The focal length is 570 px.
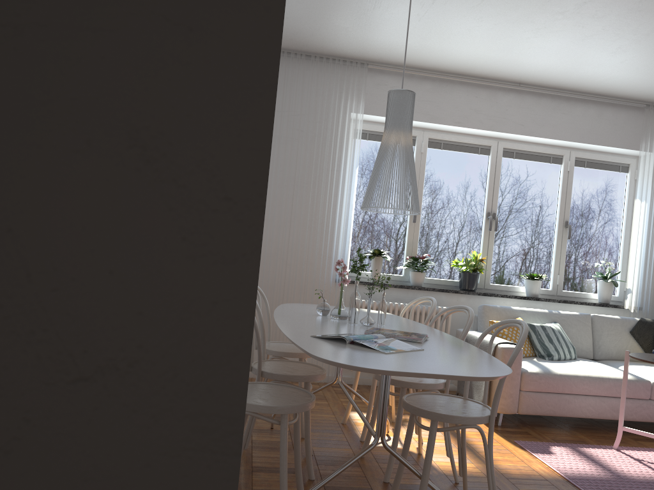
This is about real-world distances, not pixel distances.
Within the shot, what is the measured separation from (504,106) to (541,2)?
167 cm

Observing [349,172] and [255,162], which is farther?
[349,172]

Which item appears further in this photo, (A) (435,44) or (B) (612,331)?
(B) (612,331)

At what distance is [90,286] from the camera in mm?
318

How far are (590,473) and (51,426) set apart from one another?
3627 mm

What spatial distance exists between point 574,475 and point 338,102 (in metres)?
3.42

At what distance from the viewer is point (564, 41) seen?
4.26 m

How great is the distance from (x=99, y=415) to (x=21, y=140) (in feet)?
0.52

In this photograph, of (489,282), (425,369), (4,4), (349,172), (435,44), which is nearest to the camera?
(4,4)

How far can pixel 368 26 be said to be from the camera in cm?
432

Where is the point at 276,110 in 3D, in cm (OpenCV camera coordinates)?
(-44, -126, 493)

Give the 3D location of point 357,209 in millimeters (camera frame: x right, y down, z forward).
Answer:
(295, -432, 5393)

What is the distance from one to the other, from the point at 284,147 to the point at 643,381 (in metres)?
3.42

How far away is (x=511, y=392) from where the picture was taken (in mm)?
4134

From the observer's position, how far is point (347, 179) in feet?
16.6

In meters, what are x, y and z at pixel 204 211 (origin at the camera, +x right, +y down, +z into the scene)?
(-0.07, -0.03, 0.33)

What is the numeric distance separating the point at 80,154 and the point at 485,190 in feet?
18.2

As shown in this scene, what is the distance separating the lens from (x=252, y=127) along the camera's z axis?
33 centimetres

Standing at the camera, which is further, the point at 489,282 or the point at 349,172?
the point at 489,282

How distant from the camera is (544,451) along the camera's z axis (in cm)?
365

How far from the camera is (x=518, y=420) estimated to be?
4399 mm

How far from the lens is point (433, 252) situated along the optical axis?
5494mm

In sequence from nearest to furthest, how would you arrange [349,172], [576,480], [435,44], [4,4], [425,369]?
[4,4] → [425,369] → [576,480] → [435,44] → [349,172]
